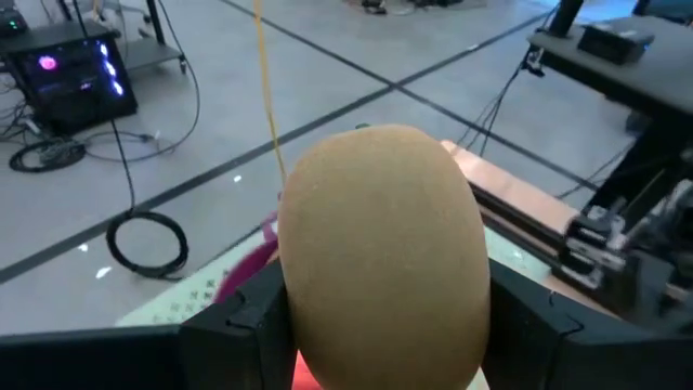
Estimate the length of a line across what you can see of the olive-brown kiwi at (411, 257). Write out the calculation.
True span ≈ 4.6 cm
Edges: (278, 257), (487, 257)
Span in the image = 487 − 278 = 209 px
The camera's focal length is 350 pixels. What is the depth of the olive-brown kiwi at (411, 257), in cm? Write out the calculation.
Depth = focal length × true span / span in the image = 350 × 4.6 / 209 = 7.7 cm
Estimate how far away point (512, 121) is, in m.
2.561
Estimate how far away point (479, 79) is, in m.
2.923
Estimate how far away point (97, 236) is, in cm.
149.1
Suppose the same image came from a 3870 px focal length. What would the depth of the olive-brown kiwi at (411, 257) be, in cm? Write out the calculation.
Depth = focal length × true span / span in the image = 3870 × 4.6 / 209 = 85.2 cm
